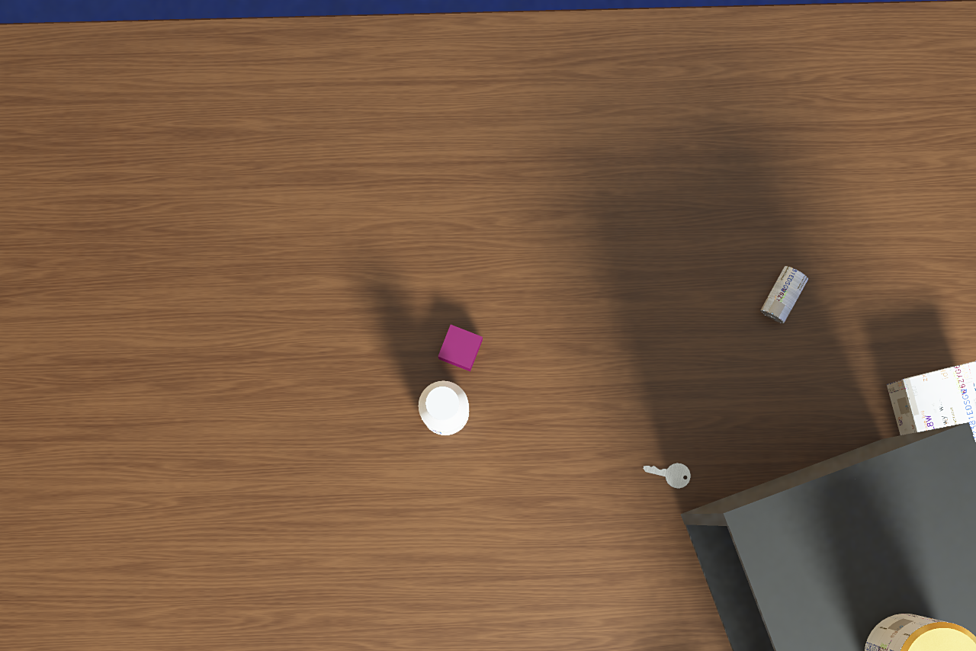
How far would I have to move to get from pixel (952, 640) to the key located at (672, 474) in a straight line?
[a] 1.6 ft [b] 4.3 ft [c] 2.6 ft [d] 7.1 ft

[a] 1.6 ft

At what distance from the camera does the cube located at (460, 347) appear?
[a] 3.5 ft [b] 1.3 ft [c] 2.1 ft [d] 5.6 ft

[d] 5.6 ft

Say the depth of the bottle located at (444, 408).
[a] 2.8 ft [b] 5.3 ft

[b] 5.3 ft

Tell me if the key located at (672, 474) is beyond 2 ft from the camera.
[a] No [b] Yes

[b] Yes

Please tell me the depth of the battery located at (784, 294) as seen from the camera.
[a] 3.5 ft [b] 5.7 ft

[b] 5.7 ft

How much farther than pixel (928, 460) is pixel (213, 321) from the camera?
[a] 0.5 ft [b] 1.1 ft

[b] 1.1 ft

How far is pixel (777, 312) from the bottle located at (444, 408)?
[a] 1.1 ft [b] 0.7 ft

[a] 1.1 ft

